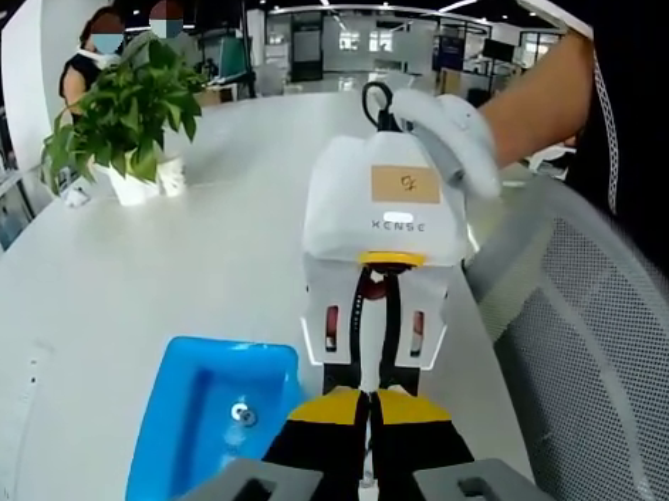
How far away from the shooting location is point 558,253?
250mm

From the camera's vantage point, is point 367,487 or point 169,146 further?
point 169,146

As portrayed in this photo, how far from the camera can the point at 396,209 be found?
0.348 feet

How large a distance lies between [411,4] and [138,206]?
5962 mm

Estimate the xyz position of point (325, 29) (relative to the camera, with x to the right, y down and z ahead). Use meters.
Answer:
(-0.277, -4.145, 4.494)

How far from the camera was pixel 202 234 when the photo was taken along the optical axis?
450 mm

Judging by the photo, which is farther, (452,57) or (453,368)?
(452,57)

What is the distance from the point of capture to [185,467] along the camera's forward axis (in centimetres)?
18.1

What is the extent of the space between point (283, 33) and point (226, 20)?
437.1 cm

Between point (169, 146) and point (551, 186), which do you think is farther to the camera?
point (169, 146)

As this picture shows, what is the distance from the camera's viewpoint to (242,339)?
29.6 centimetres

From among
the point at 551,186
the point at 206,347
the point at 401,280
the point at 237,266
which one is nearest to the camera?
the point at 401,280

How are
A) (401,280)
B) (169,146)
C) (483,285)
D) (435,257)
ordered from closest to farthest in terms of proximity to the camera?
(435,257) → (401,280) → (483,285) → (169,146)

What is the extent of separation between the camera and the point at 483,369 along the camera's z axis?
0.820 feet

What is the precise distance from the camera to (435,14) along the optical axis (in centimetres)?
407.6

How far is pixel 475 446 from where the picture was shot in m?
0.192

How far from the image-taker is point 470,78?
391.9cm

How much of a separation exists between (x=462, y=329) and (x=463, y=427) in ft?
0.365

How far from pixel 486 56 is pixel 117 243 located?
5136 millimetres

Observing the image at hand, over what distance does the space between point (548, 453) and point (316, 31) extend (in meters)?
6.148

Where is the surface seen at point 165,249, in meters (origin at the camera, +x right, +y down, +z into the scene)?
(-0.271, -0.003, 0.423)

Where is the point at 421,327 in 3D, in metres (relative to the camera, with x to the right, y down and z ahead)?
(0.049, 0.044, 0.161)

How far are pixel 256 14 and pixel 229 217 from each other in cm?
606.9
